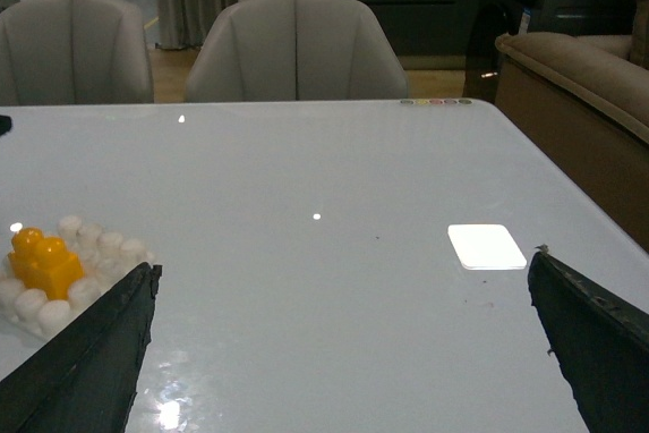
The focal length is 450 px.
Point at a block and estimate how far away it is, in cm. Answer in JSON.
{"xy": [43, 261], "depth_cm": 41.0}
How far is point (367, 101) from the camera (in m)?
0.869
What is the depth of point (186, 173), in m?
0.658
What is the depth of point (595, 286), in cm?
8.5
